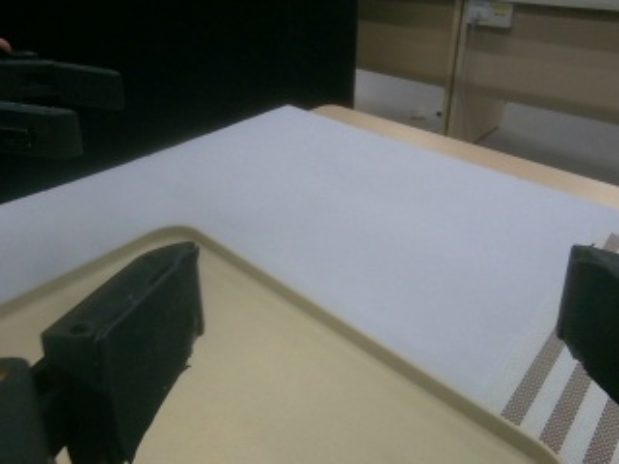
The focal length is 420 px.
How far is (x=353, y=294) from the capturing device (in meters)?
0.334

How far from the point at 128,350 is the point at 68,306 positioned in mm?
309

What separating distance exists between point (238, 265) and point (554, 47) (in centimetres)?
145.9

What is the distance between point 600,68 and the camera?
4.165 feet

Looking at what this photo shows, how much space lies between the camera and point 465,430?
232 mm

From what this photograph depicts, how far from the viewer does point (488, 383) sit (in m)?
0.259

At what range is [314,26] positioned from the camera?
1306mm

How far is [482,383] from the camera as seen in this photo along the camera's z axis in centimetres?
26.0

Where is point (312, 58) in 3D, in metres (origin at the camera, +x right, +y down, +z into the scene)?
(0.012, -0.560, 1.360)

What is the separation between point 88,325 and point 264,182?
1.404ft

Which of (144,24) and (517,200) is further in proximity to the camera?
(144,24)

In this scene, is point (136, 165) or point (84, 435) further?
point (136, 165)

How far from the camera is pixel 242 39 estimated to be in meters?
1.219

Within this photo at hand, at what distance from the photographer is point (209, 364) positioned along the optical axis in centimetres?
28.2

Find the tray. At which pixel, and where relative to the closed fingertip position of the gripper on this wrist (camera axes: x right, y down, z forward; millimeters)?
[318,385], offset (-11, 90, 153)

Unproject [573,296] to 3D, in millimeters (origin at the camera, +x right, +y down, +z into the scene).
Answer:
(51, 13, 77)

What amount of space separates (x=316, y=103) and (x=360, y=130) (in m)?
0.905

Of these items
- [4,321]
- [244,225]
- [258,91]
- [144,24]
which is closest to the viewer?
[4,321]
